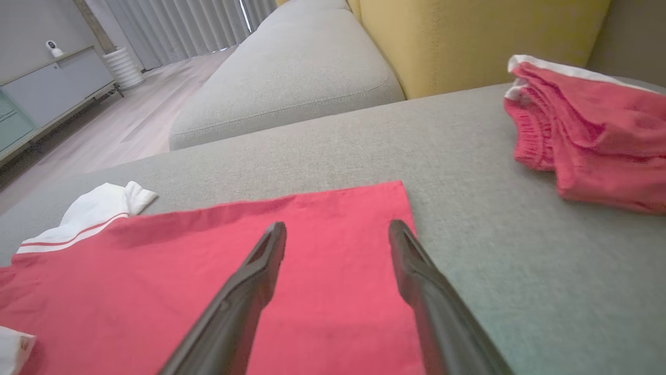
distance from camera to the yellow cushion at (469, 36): 403 mm
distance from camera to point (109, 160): 1450 mm
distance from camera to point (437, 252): 173 mm
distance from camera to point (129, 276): 210 mm
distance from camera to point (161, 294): 192 mm
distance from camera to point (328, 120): 362 mm
